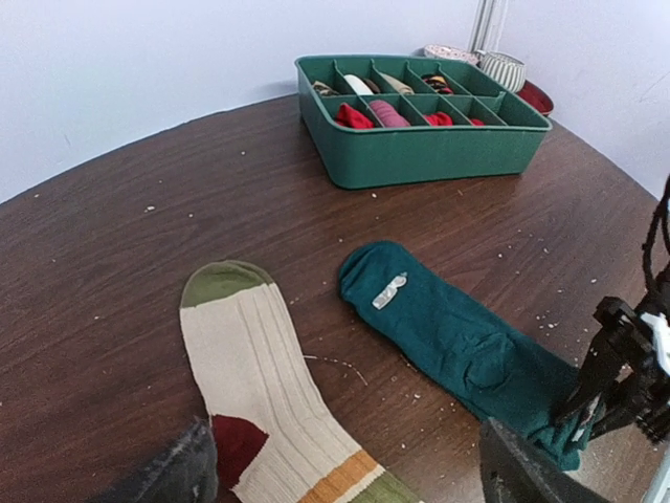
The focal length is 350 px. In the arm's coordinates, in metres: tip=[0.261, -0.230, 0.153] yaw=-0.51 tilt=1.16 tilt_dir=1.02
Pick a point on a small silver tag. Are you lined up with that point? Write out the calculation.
Small silver tag: pixel (389, 291)
Where the gripper would land, going straight down: (332, 483)
Gap right in the image ≈ 0.044 m
Gap up in the image ≈ 0.151 m
Image right, in the arm's axes = (cos(yaw), sin(yaw)) = (cos(-0.51), sin(-0.51)) = (0.873, -0.488)
Image up, in the arm's axes = (-sin(yaw), cos(yaw)) = (0.488, 0.873)
Move = gap right × image right + gap up × image up = 0.044 × (0.873, -0.488) + 0.151 × (0.488, 0.873) = (0.112, 0.110) m
New position = tip + move = (0.261, -0.230) + (0.112, 0.110) = (0.373, -0.120) m
Length of the move = √(0.112² + 0.110²) = 0.157 m
Lined up (within 0.02 m)? 0.157 ≥ 0.02, so no
